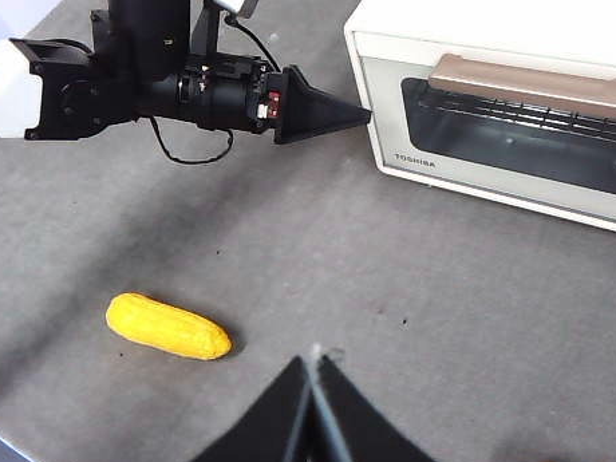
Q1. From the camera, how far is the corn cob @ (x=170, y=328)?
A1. About 55.0 cm

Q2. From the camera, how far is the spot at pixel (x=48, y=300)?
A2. About 65.5 cm

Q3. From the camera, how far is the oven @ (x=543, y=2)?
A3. About 43.4 cm

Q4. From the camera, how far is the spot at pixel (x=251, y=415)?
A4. About 9.9 cm

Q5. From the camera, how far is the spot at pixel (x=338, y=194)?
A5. About 64.3 cm

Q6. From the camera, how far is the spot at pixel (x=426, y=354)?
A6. About 51.6 cm

